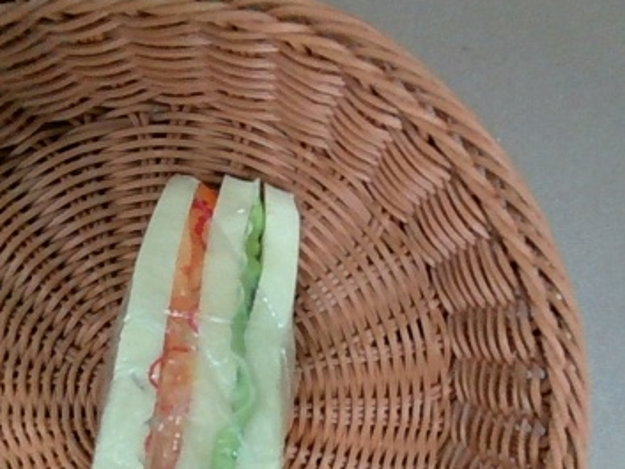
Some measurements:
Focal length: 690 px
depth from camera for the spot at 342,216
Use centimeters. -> Roughly 25.7 centimeters.
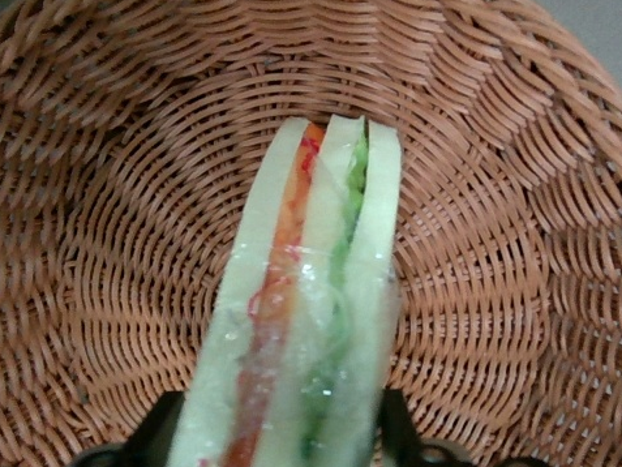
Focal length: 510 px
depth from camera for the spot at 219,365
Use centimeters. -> Roughly 14.4 centimeters.
